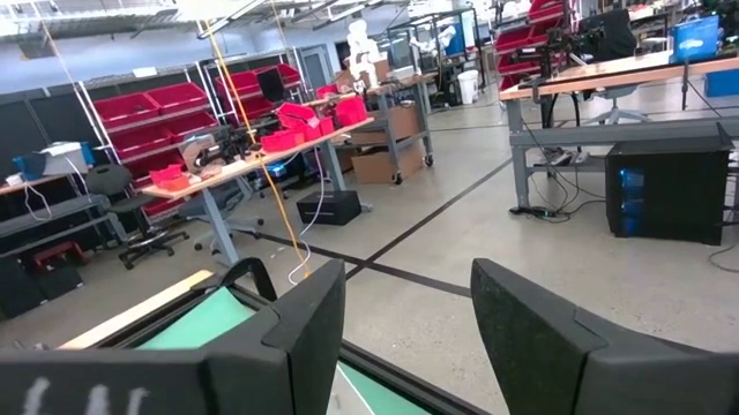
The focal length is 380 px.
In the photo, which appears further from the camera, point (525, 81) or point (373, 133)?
point (373, 133)

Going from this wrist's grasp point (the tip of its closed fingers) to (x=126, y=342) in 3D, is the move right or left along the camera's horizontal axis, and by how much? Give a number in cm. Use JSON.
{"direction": "left", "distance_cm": 41.6}

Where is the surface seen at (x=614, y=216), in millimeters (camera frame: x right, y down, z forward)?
(1327, 36, 2021)

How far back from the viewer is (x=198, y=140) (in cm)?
255.1

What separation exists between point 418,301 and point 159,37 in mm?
4629

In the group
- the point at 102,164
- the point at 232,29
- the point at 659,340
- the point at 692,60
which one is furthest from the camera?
the point at 232,29

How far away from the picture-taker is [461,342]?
1608 mm

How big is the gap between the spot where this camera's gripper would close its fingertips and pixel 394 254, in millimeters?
2379

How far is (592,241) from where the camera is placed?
205.3cm

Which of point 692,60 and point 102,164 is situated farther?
point 102,164

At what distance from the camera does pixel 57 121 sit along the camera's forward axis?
3529 millimetres

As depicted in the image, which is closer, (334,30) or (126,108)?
(126,108)

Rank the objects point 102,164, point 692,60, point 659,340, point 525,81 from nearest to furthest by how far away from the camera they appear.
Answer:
point 659,340 → point 692,60 → point 525,81 → point 102,164

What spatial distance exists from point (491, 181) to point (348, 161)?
1.634 metres

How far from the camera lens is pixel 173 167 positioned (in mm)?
2497

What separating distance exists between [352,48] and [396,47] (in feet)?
6.731

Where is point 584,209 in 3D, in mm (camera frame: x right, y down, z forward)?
(1381, -3, 2402)

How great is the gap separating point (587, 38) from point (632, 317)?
7.209ft

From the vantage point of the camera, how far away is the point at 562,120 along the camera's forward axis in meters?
2.868

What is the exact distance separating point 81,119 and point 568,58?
14.231 ft

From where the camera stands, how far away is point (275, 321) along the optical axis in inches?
2.63

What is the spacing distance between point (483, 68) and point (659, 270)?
4.325m

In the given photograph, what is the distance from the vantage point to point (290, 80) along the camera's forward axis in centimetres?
437.5

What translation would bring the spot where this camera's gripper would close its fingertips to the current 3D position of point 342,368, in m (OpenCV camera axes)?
(-0.046, 0.177, 0.350)

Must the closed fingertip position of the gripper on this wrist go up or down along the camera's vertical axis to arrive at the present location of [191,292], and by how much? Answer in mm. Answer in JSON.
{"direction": "down", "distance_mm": 143}

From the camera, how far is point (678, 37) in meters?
1.722

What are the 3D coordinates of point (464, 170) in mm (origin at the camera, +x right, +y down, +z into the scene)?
(907, -385, 3632)
